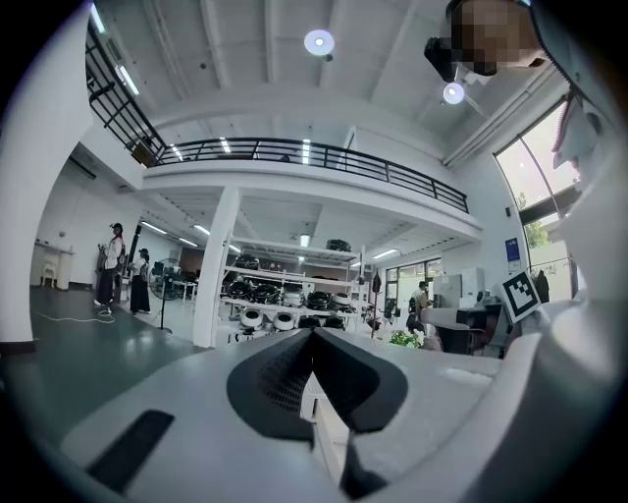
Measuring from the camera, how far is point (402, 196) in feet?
7.101

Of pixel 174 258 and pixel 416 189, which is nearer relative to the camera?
pixel 416 189

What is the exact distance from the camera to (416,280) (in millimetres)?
4567

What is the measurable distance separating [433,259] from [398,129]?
13.283 feet

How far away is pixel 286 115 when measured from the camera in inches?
121.04

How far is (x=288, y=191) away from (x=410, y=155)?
339.6cm

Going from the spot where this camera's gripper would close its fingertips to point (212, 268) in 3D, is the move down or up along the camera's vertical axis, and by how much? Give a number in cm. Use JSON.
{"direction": "down", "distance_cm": 14.9}

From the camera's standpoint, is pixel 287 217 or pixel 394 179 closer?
pixel 394 179

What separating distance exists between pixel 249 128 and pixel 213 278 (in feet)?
18.198

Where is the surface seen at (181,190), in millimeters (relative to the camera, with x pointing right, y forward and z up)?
(-2352, 2022, 1130)

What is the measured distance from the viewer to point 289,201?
2779 millimetres

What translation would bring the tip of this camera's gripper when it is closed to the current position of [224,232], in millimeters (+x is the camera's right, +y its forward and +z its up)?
(-1230, 1757, 342)

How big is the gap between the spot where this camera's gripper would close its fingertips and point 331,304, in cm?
205.4

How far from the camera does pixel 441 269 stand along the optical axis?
11.925 feet

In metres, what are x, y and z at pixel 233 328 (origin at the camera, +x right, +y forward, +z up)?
(-1.085, 1.759, -1.029)

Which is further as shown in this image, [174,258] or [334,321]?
[174,258]

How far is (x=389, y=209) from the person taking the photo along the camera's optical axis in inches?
84.44

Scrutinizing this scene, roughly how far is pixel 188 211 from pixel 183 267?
313.4cm

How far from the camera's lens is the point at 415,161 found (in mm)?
2966

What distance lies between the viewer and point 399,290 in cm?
521.3

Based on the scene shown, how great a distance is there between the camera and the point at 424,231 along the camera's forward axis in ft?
10.286

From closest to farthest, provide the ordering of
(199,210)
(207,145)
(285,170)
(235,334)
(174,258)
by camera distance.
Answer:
(235,334)
(285,170)
(207,145)
(199,210)
(174,258)

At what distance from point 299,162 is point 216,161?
146.2 centimetres

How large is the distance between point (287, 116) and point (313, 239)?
11.445 ft

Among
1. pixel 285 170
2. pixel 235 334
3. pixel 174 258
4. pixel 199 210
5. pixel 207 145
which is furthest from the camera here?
pixel 174 258

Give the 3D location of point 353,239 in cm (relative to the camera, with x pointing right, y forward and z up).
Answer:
(113.4, 401.4, 38.7)

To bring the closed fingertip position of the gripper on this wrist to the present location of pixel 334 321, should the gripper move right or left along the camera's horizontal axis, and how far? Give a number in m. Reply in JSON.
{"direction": "right", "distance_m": 0.303}
